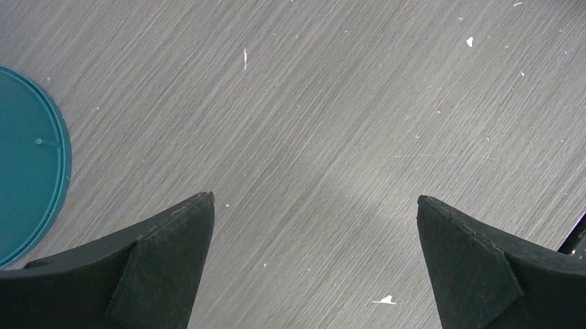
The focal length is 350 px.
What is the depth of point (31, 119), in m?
0.363
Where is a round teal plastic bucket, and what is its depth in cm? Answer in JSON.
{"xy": [14, 174], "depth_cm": 35.0}
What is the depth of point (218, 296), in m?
0.353
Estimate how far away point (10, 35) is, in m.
0.402
